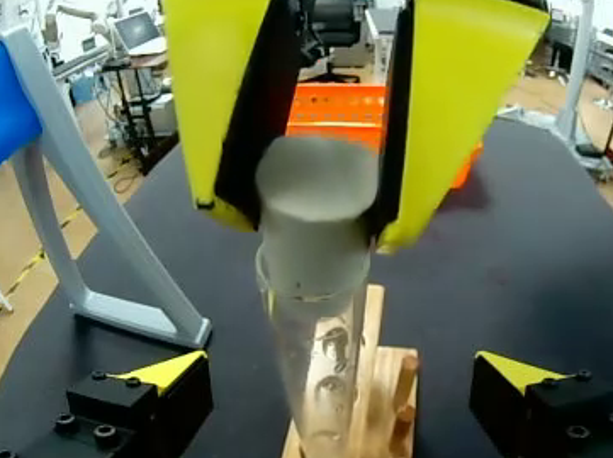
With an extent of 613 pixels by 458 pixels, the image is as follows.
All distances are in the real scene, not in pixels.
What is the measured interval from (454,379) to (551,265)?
0.588ft

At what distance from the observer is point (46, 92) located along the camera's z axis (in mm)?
163

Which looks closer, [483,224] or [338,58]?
[483,224]

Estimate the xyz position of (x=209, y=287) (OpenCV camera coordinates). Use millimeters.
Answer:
(-95, 57, 340)

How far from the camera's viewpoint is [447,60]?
2.69 inches

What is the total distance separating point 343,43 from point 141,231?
2802mm

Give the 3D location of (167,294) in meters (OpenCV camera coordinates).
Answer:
(-0.106, 0.049, 0.255)

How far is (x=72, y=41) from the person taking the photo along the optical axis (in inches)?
146.42

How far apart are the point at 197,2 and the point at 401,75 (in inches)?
2.08

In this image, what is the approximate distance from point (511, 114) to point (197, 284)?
242.7 centimetres

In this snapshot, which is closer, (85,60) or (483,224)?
(483,224)

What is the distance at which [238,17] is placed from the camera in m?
0.074

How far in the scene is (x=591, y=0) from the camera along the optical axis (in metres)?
1.279

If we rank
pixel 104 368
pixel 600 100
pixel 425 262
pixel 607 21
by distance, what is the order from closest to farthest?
1. pixel 104 368
2. pixel 425 262
3. pixel 600 100
4. pixel 607 21

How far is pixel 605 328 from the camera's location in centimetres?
24.4

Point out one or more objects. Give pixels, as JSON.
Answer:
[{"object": "clear test tube", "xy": [313, 309]}]

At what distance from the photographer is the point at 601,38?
9.793 feet

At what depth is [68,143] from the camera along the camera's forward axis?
7.12 inches
